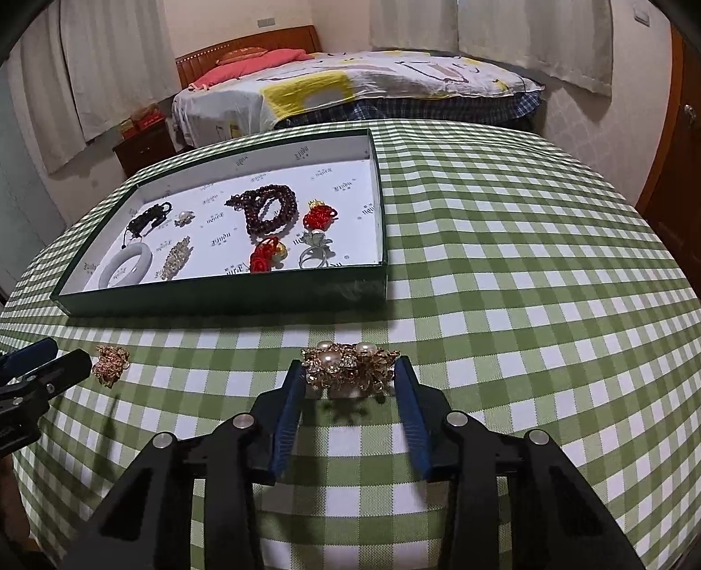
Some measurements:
Find out if point (164, 148) is farther than 70 centimetres from the camera
Answer: yep
Estimate, in the real 3D scene, the distance from point (218, 312) to point (254, 128). Report lengths in centimeters.
Answer: approximately 53.4 centimetres
What's the z-distance of point (151, 325) from the camera in centimeters?
Answer: approximately 16.4 centimetres
From the camera's point of view, is point (416, 322) more than 29 centimetres away?
Answer: nope
distance from camera to point (187, 261) in centimeters?
Answer: approximately 20.4 centimetres
What is the true 3D distance from point (164, 148) to point (416, 322) in centimeters?
Answer: approximately 232.0 centimetres
